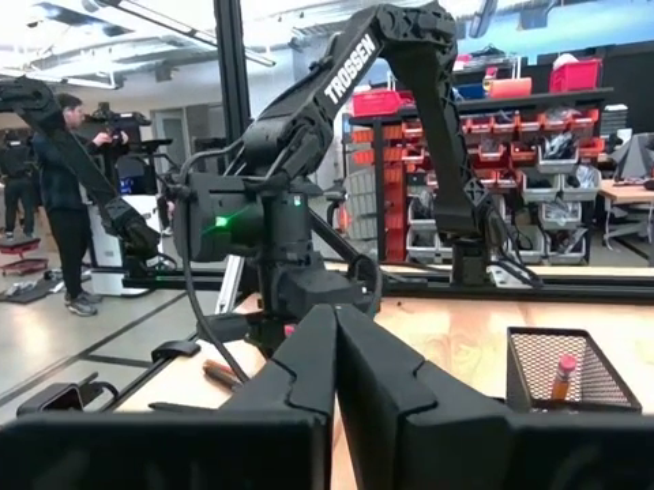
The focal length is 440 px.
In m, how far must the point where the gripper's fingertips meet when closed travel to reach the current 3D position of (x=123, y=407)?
0.41

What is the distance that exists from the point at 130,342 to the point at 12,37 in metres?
3.66

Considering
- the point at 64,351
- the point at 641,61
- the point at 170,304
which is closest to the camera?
the point at 64,351

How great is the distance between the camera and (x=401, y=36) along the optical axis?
1.619ft

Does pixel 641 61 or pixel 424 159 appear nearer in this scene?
pixel 424 159

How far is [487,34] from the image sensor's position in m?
4.20

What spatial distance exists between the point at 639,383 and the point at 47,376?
2.55m

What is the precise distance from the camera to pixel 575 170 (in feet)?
6.58

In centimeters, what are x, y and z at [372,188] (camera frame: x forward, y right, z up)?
(258.9, 25.7, 32.8)

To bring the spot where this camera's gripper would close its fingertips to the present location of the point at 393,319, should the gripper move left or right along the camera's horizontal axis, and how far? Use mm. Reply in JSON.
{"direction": "right", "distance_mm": 90}

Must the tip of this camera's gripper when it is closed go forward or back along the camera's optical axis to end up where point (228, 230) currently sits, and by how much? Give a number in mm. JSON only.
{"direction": "forward", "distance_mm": 258}

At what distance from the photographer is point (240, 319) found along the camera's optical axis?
393 mm

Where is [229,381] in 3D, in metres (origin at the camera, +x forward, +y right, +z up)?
(0.473, -0.108, -0.150)

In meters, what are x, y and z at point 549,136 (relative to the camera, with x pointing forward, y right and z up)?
(2.041, 0.985, 0.482)

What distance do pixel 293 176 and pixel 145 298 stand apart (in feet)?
10.74

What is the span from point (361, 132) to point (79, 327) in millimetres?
2223

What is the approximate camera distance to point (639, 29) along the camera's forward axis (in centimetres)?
386.2

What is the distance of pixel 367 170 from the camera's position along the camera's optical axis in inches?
102.49

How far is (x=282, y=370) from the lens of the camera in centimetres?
6.9

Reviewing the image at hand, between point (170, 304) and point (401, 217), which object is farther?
point (170, 304)

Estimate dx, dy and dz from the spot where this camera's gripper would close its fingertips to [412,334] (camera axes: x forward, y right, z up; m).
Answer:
(0.463, 0.106, -0.095)

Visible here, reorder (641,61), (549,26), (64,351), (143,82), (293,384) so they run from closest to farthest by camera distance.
(293,384)
(64,351)
(641,61)
(549,26)
(143,82)

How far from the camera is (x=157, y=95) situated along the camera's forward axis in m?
4.58

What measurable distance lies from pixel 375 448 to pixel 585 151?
229.9cm

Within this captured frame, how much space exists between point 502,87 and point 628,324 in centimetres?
187.5

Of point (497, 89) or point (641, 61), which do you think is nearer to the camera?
point (497, 89)

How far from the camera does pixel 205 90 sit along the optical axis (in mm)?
4604
